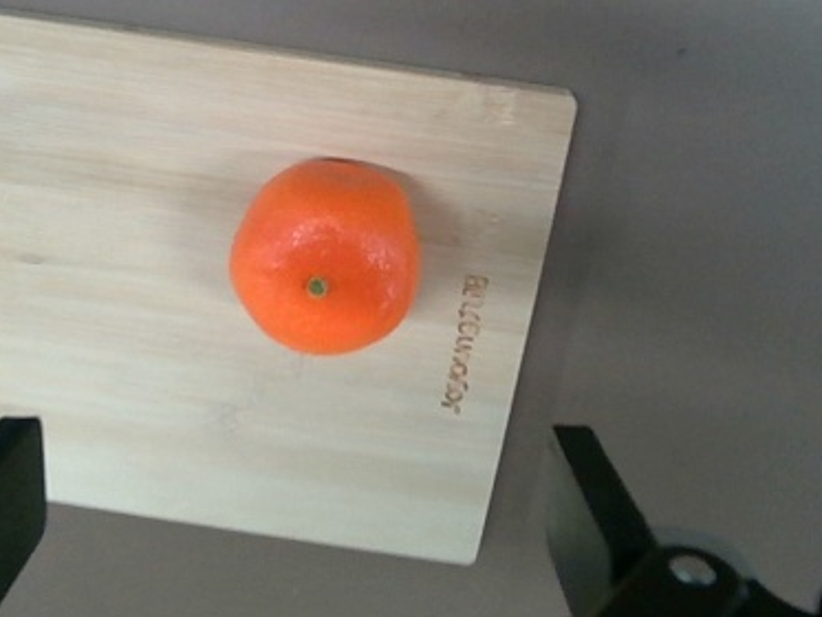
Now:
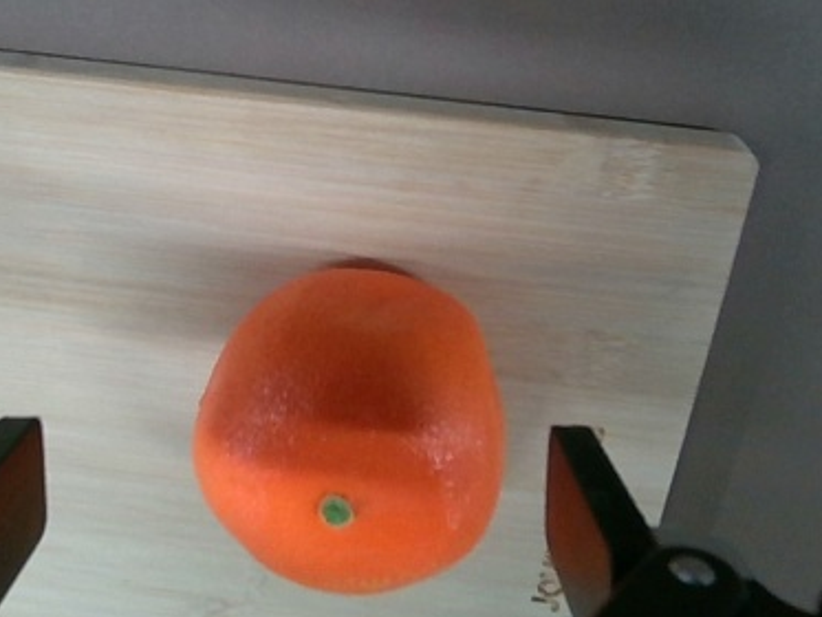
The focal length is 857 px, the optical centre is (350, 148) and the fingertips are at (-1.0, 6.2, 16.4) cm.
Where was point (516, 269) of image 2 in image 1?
[431, 168]
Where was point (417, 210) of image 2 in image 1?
[371, 128]
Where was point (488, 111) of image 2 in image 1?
[415, 68]
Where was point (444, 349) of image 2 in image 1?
[383, 203]
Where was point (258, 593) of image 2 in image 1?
[258, 400]
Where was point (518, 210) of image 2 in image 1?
[433, 129]
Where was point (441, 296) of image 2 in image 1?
[384, 179]
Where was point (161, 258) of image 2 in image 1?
[209, 157]
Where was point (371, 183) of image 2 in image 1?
[343, 110]
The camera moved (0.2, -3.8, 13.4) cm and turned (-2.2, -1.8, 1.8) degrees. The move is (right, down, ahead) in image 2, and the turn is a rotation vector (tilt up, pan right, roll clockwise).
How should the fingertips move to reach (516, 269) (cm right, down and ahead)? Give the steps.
Match in image 1: (431, 168)
Lens distortion: small
Without the rotation = (431, 168) rotated by (2.2, 1.8, -1.8) degrees = (458, 132)
Parallax in y = 132 - 269 = -137 px
Pixels from centre = 132 - 148 = -16 px
Depth = (focal length * move down - pixels from centre * move ahead) / parallax = (857 * (-3.8) - (-16) * 13.4) / (-137) = (-3256.6 - (-214.4)) / (-137) = -3042.2 / (-137) = 22.2 cm
Right of the camera = (x - centre x) * depth / focal length = (516 - 350) * 22.2 / 857 = 4.3 cm
Down from the camera = (y - centre y) * depth / focal length = (269 - 148) * 22.2 / 857 = 3.1 cm
From the fingertips = (right, down, depth) - fingertips = (4.3, 3.1, 22.2) - (-1.0, 6.2, 16.4) = (5.3, -3.1, 5.8) cm
Between the fingers? no
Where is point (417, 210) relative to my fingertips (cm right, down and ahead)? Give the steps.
Match in image 1: (371, 128)
Lens distortion: small
Without the rotation = (371, 128) rotated by (2.2, 1.8, -1.8) degrees = (397, 94)
Parallax in y = 94 - 210 = -116 px
Pixels from centre = 94 - 148 = -54 px
Depth = (focal length * move down - pixels from centre * move ahead) / parallax = (857 * (-3.8) - (-54) * 13.4) / (-116) = (-3256.6 - (-723.6)) / (-116) = -2533 / (-116) = 21.8 cm
Right of the camera = (x - centre x) * depth / focal length = (417 - 350) * 21.8 / 857 = 1.7 cm
Down from the camera = (y - centre y) * depth / focal length = (210 - 148) * 21.8 / 857 = 1.6 cm
From the fingertips = (right, down, depth) - fingertips = (1.7, 1.6, 21.8) - (-1.0, 6.2, 16.4) = (2.7, -4.6, 5.4) cm
Between the fingers? no
